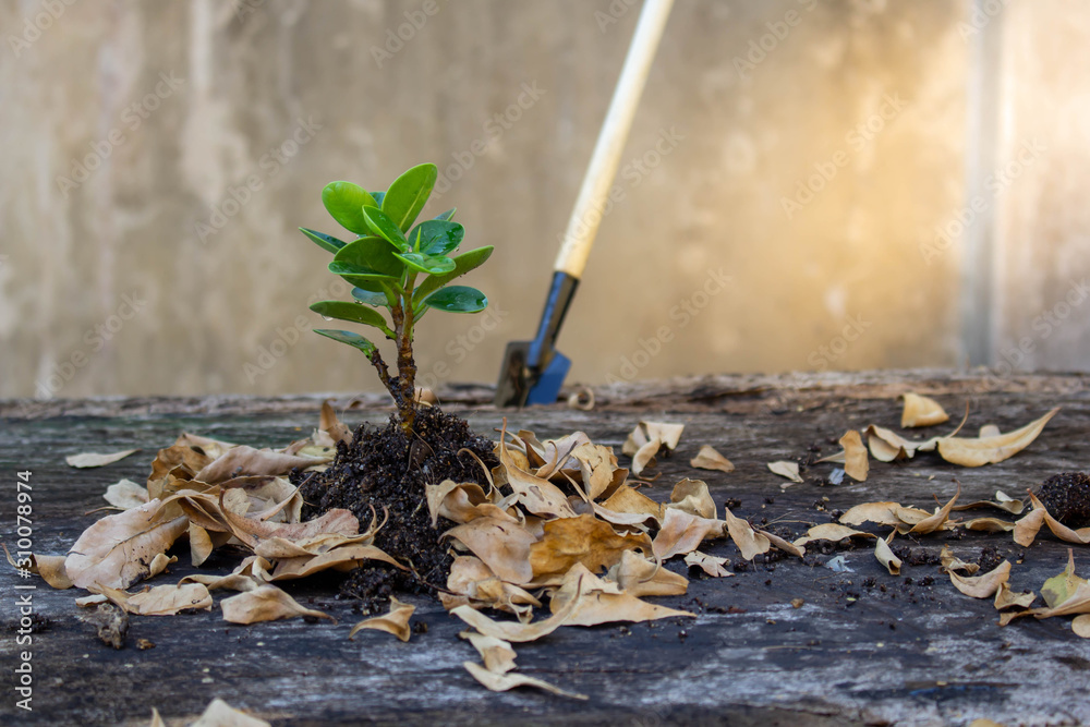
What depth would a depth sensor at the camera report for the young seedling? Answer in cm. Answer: 32.3 cm.
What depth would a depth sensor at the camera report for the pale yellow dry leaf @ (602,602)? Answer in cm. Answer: 29.4 cm.
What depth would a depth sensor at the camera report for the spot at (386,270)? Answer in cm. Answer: 32.3 cm.
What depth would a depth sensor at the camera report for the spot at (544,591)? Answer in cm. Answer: 30.9 cm.
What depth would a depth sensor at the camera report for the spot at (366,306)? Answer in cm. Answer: 33.9 cm.
